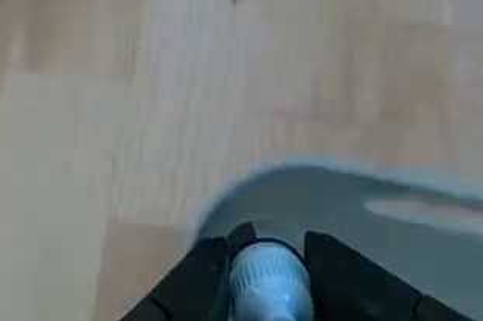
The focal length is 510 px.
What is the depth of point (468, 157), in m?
0.180
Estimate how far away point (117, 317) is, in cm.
16.6
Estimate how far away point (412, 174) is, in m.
0.177
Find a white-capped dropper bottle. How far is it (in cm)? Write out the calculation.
Location: (267, 295)
Edge pixels: (231, 298), (310, 290)
Apparent span = √((310 - 231)² + (298 - 290)²) = 79 px
True span ≈ 1.3 cm
Depth = focal length × true span / apparent span = 510 × 1.3 / 79 = 8.4 cm
